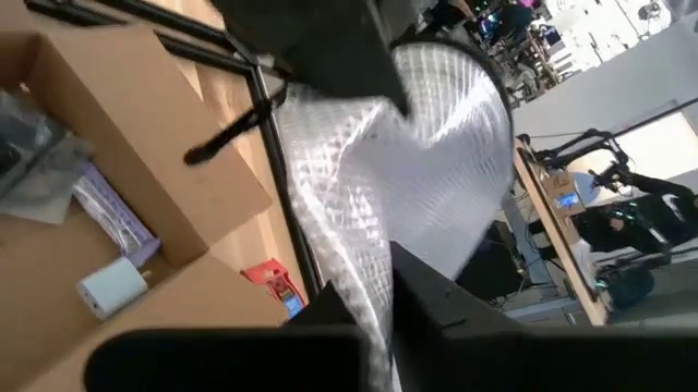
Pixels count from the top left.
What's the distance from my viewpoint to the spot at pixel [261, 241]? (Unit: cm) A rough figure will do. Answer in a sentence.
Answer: Relative to the camera, the spot at pixel [261, 241] sits at a depth of 52cm.
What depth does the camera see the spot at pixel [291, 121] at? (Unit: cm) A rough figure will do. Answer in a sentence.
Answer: From the viewpoint of this photo, the spot at pixel [291, 121] is 9cm away.
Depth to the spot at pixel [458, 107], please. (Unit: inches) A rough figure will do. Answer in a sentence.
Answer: Along the camera's viewing axis, the spot at pixel [458, 107] is 4in out.
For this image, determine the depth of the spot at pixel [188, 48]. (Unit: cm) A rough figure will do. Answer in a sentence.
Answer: In camera coordinates, the spot at pixel [188, 48] has a depth of 56cm.
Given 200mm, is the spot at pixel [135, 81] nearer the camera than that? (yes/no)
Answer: No
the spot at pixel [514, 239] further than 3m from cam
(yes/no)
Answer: No
